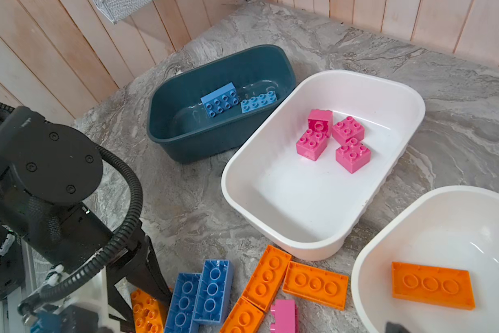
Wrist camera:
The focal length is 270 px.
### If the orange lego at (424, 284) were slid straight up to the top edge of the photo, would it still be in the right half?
Yes.

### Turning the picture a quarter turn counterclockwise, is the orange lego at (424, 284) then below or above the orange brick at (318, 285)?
Above.

